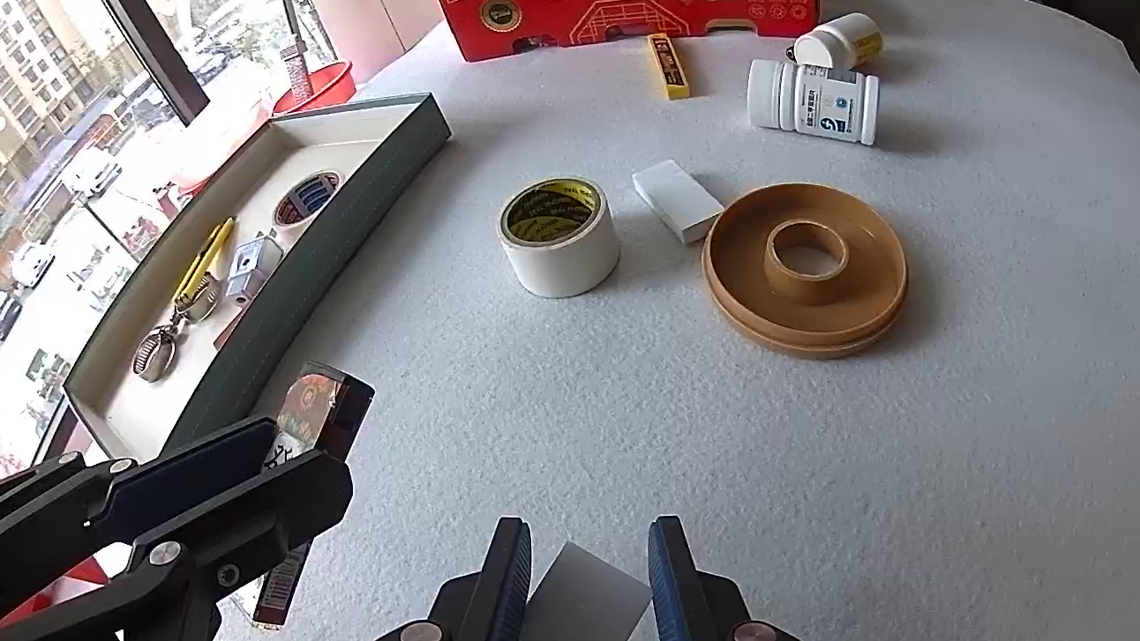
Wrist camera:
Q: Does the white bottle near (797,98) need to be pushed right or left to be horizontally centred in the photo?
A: left
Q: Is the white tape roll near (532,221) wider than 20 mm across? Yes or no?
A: yes
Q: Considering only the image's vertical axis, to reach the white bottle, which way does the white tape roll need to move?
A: up
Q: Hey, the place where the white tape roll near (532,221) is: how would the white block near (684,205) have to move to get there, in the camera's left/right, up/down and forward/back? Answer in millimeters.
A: 67 left, 5 down, 10 forward
